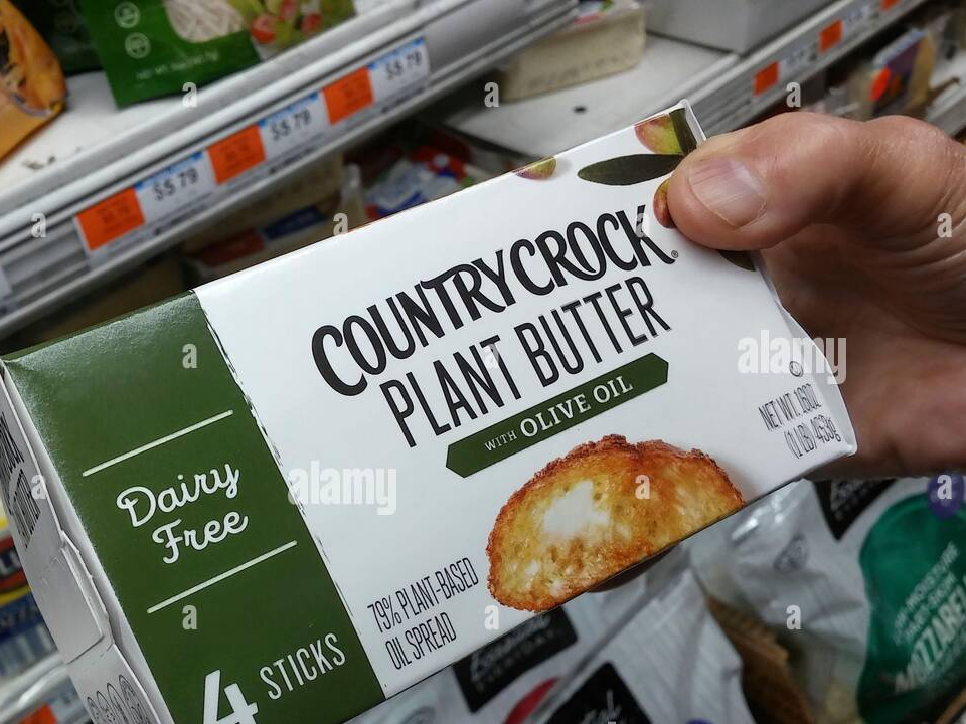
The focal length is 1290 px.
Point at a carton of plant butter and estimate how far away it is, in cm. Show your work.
Location: (393, 451)
Opposite edges: (40, 601), (766, 288)
Size in the image = sqrt((766 - 40)^2 + (601 - 288)^2) = 791 px
Physical size ≈ 17.3 cm
Depth = focal length * physical size / size in the image = 1290 * 17.3 / 791 = 28.2 cm
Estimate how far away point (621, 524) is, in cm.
29.0
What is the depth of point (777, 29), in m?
0.465
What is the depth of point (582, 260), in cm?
29.9
